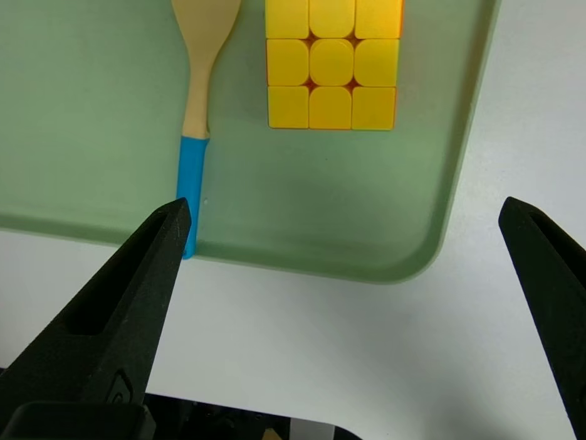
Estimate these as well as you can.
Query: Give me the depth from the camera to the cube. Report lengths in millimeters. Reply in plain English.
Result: Somewhere near 169 mm.
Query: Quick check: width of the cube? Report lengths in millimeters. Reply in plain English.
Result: 18 mm or so.
